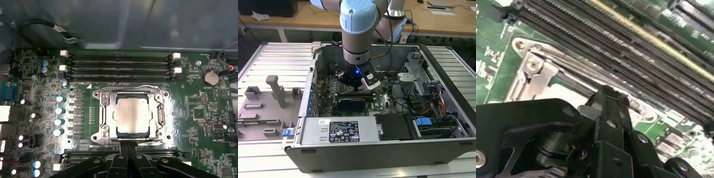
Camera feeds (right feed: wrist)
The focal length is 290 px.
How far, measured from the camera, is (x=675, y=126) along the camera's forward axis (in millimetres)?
191

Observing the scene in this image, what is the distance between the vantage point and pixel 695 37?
15.7 cm

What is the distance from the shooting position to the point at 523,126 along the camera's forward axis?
89 millimetres

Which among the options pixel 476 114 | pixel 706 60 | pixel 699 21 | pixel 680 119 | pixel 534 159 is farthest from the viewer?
pixel 680 119

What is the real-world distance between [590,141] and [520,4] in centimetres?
8.1

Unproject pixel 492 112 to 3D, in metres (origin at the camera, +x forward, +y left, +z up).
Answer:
(0.087, 0.032, -0.007)

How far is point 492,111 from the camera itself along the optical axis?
88 mm

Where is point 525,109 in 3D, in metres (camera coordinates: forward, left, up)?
(0.097, 0.024, -0.007)

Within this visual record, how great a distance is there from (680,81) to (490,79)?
4.80 inches

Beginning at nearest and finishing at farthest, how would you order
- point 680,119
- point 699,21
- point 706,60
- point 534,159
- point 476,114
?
point 476,114 < point 534,159 < point 699,21 < point 706,60 < point 680,119

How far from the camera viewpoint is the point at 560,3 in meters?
0.15

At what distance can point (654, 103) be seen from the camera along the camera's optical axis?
7.22 inches

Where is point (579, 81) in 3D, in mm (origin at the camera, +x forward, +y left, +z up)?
(177, 10, 5)

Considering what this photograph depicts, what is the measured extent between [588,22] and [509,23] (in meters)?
0.04

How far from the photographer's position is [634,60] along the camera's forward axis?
0.17 meters

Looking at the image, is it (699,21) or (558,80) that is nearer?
(699,21)

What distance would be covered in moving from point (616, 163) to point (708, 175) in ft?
0.49

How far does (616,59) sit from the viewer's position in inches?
6.66

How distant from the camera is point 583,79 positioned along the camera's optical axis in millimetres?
176

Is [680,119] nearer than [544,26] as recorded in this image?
No

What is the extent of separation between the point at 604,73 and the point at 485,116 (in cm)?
10.0

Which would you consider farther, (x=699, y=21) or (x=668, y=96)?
(x=668, y=96)

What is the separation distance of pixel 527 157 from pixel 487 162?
0.04 metres
